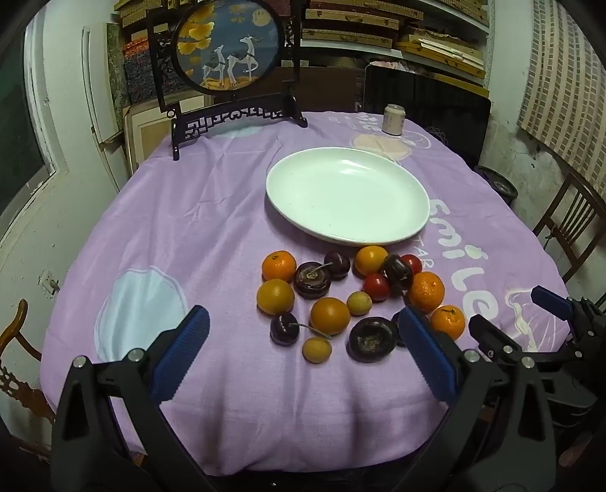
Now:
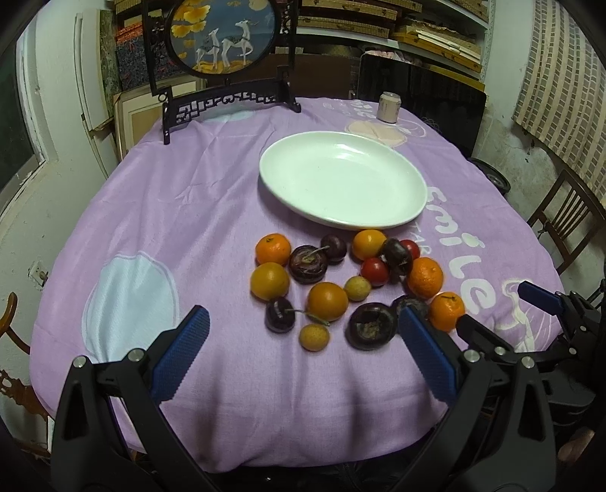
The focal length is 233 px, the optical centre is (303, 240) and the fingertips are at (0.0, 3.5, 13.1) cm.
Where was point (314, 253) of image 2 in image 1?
[318, 269]
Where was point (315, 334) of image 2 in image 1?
[318, 347]
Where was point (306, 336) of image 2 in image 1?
[309, 348]
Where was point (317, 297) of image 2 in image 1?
[320, 311]
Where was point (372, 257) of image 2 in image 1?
[374, 273]
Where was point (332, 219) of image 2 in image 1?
[336, 236]
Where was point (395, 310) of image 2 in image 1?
[395, 324]
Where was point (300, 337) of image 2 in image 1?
[303, 349]
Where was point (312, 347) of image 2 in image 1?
[314, 359]
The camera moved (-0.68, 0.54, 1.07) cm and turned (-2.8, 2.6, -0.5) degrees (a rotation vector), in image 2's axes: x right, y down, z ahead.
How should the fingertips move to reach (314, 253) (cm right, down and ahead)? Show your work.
Same point in image 1: (318, 269)
Lens distortion: small
With the camera's turn undone = (318, 269) rotated by (2.8, -2.6, 0.5) degrees = (307, 258)
Disparity in x = 307 − 314 = -7 px, too small to triangulate
Depth ≈ 24.0 cm
Right of the camera = (x − centre x) × depth ÷ focal length = (314 − 303) × 24.0 ÷ 233 = 1.1 cm
Down from the camera = (y − centre y) × depth ÷ focal length = (253 − 240) × 24.0 ÷ 233 = 1.3 cm
From the fingertips = (right, down, depth) − fingertips = (1.1, 1.3, 24.0) − (0.0, 3.5, 13.1) = (1.1, -2.2, 10.9) cm
Would closing now pinch that exact spot? no
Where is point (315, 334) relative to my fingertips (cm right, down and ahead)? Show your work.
Same point in image 1: (318, 347)
Lens distortion: too large to triangulate
Depth ≈ 18.0 cm
Right of the camera ≈ 1.0 cm
Down from the camera ≈ 7.8 cm
From the fingertips = (right, down, depth) − fingertips = (1.0, 7.8, 18.0) − (0.0, 3.5, 13.1) = (1.0, 4.3, 4.9) cm
Would closing now pinch that exact spot? no
